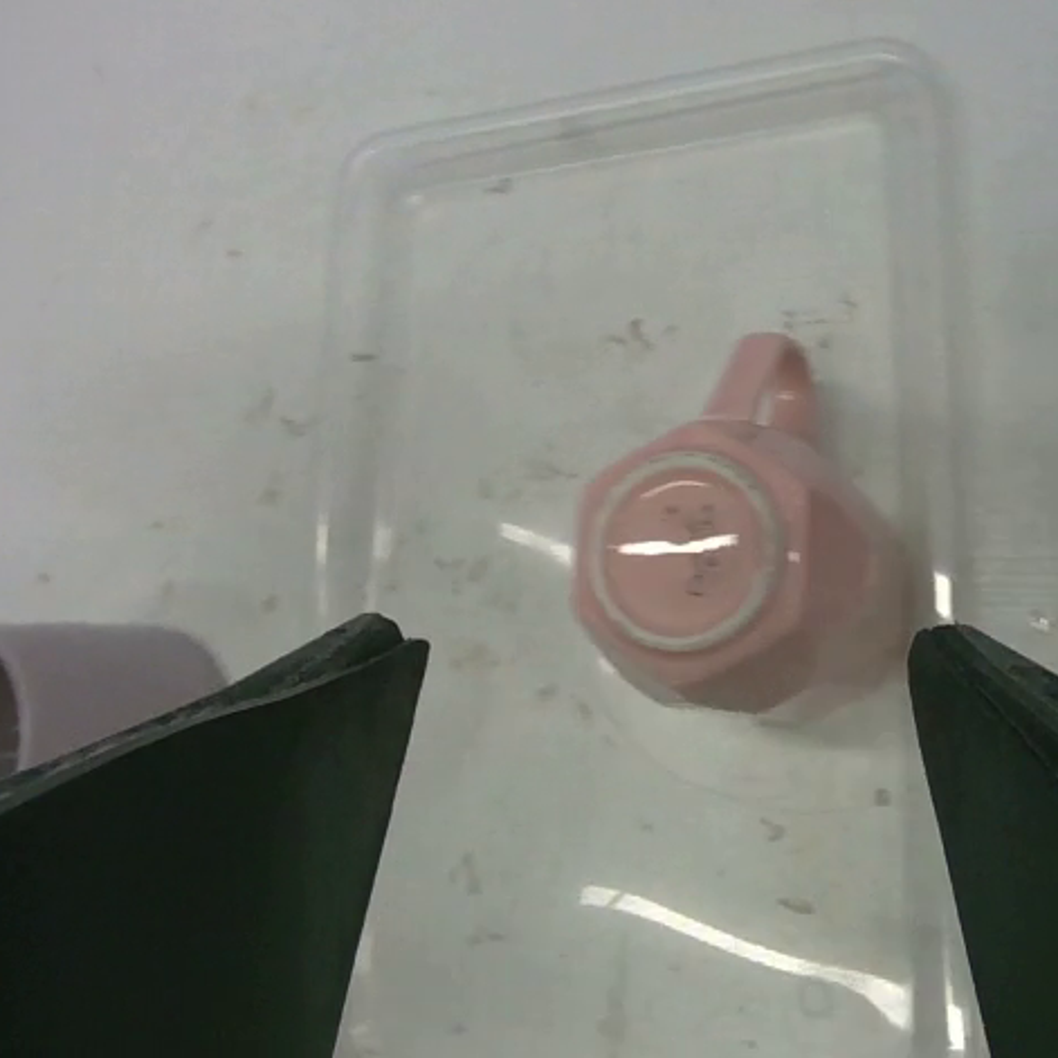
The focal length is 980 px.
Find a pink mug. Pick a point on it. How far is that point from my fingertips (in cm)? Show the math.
Where the fingertips would meet: at (658, 637), depth ~ 14.9 cm
Pink mug: at (735, 553), depth ~ 22.5 cm
Ahead = object depth - fingertip depth = 22.5 - 14.9 = 7.6 cm
Right of the fingertips ~ 1.6 cm
Down from the fingertips ~ -1.0 cm
Total distance = sqrt(ahead**2 + right**2 + down**2) = sqrt(7.6**2 + 1.6**2 + (-1.0)**2) = 7.8 cm
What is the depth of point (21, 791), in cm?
7.9
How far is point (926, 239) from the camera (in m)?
0.340
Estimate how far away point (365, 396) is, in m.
0.410
